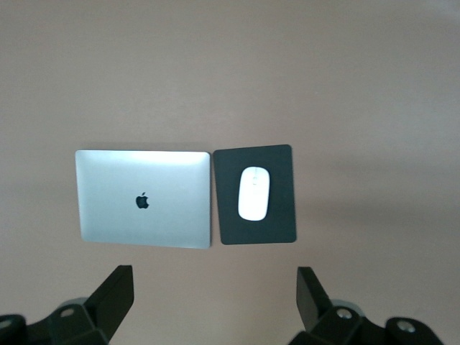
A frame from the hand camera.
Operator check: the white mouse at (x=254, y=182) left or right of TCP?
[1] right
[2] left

1

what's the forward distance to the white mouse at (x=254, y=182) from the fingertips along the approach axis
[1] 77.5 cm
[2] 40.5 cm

2

